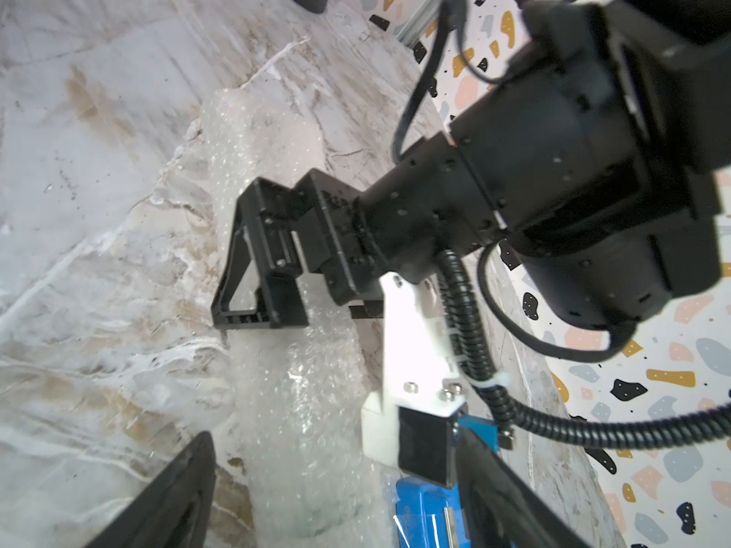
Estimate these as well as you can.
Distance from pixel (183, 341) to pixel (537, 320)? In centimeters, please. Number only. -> 60.9
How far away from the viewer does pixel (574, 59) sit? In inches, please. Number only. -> 4.6
